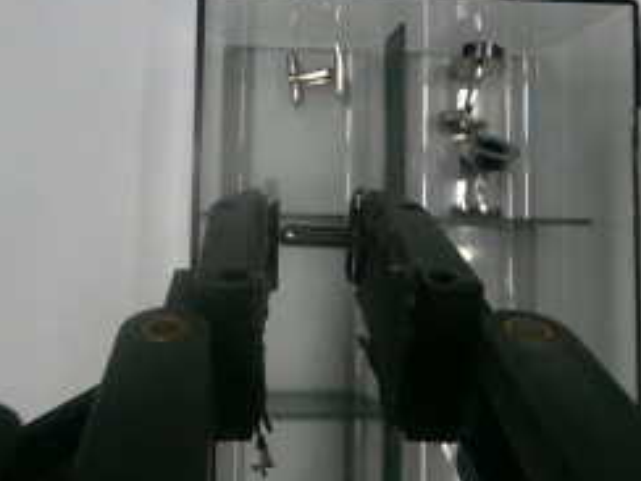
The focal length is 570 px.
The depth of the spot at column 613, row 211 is 8.3 inches.
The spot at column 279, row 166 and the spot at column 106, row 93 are 2.5 inches apart.
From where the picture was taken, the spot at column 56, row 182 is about 7.2 inches away.
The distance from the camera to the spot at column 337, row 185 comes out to 7.7 inches.
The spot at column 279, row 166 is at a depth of 7.6 inches.
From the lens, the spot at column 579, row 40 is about 7.5 inches away.
